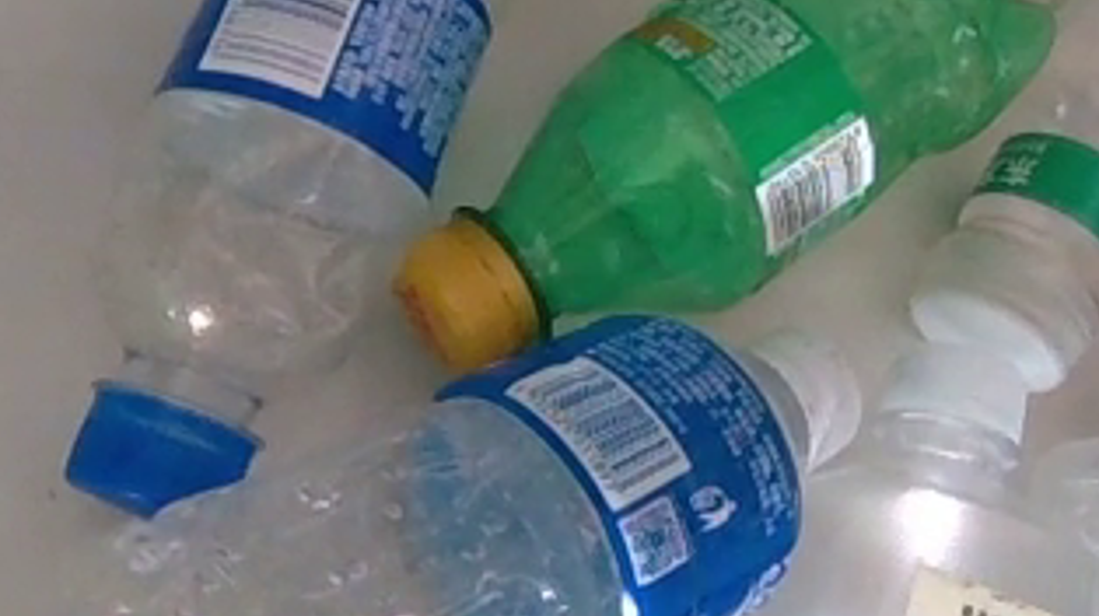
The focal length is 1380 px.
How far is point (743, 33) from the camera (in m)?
0.277
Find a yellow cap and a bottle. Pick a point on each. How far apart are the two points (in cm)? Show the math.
Yellow cap: at (467, 299), depth ~ 26.1 cm
Bottle: at (278, 176), depth ~ 24.7 cm
Difference in the image plane ~ 4.0 cm
Depth difference = 26.1 - 24.7 = 1.4 cm
Straight-line distance = sqrt(difference in the image plane**2 + depth difference**2) = sqrt(4.0**2 + 1.4**2) = 4.2 cm
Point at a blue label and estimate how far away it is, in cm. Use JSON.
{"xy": [334, 22], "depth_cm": 25.3}
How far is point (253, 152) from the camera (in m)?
0.247
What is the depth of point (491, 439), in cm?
22.9
